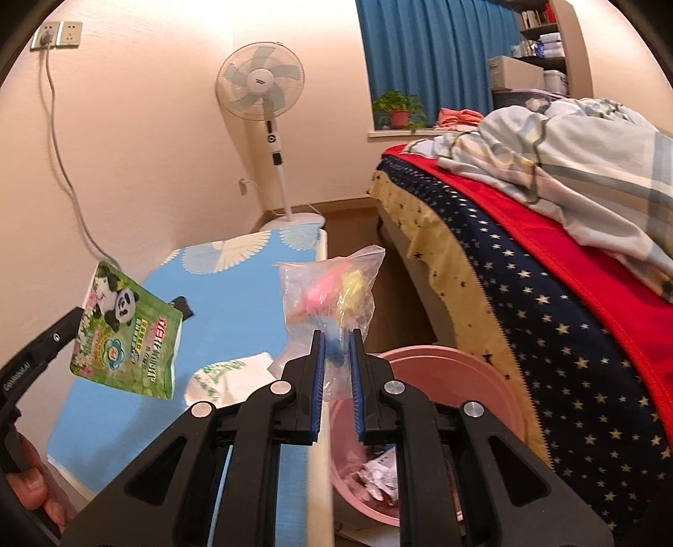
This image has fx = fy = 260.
> What is the depth value of the bed at [547, 294]? Measure in metres. Don't guess: give absent if it isn't shown.
0.197
> How far off is the point at [259, 123] from the point at [356, 155]? Measure in metres.
0.640
> Compute the depth of the pink bin at [441, 378] in camera coordinates. Measure in metres. Don't guess: give absent if it isn't shown.
0.345
> Estimate depth: the point at [377, 180]. Measure in metres.
1.097
> How far into the scene is the white crumpled wrapper at [227, 374], counting from the camera? Measure in metres. Don't guess: give absent if it isn't shown.
0.271
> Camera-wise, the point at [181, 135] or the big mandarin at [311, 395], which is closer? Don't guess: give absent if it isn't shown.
absent
> Nearer to camera: the standing fan, or the point at [494, 141]? Don't guess: give absent if it isn't shown.
point at [494, 141]
